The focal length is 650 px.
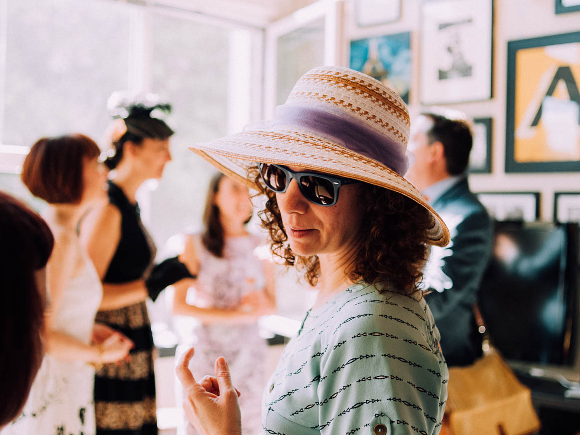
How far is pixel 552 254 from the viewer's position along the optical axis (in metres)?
2.97

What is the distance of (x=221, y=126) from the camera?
4.42 metres

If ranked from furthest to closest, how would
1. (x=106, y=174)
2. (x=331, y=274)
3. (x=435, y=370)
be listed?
(x=106, y=174) → (x=331, y=274) → (x=435, y=370)

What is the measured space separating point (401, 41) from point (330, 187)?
10.0 feet

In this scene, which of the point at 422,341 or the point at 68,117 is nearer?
the point at 422,341

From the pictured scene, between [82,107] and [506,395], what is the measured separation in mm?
2641

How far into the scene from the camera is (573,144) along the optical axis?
3.17 metres

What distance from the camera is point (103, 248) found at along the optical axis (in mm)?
2341

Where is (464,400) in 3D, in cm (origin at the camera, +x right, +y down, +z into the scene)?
(60, 63, 222)

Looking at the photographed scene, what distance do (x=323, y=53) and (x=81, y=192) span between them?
2.14 metres

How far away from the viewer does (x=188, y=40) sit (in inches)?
164

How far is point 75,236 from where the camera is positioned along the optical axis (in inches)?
80.7

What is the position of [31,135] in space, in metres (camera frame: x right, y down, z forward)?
(-1.37, -0.43, 3.43)

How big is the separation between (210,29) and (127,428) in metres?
2.82

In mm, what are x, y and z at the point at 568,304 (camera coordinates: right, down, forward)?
(1264, 395, 2933)

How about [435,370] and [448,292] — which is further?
[448,292]

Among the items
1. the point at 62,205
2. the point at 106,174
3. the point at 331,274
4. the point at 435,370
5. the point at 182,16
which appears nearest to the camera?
the point at 435,370

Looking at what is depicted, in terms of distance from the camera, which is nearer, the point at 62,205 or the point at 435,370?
the point at 435,370

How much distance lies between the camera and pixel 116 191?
246 centimetres

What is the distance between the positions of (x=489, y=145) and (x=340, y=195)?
102 inches

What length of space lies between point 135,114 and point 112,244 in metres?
0.55

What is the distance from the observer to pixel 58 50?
11.6ft

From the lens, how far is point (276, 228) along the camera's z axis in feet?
4.48
